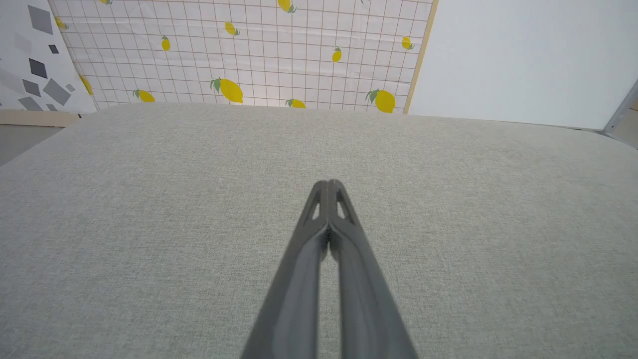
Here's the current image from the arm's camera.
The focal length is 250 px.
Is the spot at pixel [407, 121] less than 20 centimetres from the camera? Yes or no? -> No.
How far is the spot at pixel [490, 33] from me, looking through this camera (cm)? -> Estimated at 94.9 centimetres.
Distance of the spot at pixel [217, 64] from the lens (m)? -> The camera is 0.872 metres from the spot at pixel [217, 64].
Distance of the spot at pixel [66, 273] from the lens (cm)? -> Close to 17.4 centimetres.
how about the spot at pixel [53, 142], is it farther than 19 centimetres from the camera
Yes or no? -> Yes.
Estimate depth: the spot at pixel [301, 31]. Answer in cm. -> Looks like 80.7 centimetres.
